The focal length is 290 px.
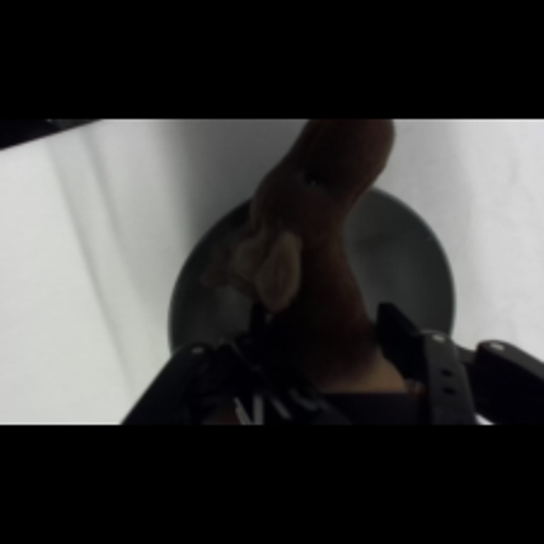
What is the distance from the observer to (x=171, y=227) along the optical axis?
0.230m

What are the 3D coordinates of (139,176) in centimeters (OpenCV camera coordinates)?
(-10.2, -7.6, 22.4)

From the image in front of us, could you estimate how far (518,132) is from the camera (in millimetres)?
232

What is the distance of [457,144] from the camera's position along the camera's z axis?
0.231 m

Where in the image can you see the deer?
(321,231)

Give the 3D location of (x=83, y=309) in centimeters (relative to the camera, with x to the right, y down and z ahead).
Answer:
(-15.1, 2.7, 23.5)

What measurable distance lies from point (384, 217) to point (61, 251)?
248mm

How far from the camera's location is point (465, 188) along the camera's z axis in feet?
0.773

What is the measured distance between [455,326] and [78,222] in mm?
316

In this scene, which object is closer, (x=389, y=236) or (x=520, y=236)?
(x=389, y=236)

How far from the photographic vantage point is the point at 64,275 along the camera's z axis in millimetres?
231

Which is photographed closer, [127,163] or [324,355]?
[324,355]

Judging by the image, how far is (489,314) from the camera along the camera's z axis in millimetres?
249

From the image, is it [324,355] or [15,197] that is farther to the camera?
[15,197]

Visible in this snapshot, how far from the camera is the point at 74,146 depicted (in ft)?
0.720

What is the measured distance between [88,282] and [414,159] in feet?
0.902

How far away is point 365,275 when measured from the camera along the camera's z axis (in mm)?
219

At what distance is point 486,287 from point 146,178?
0.948ft
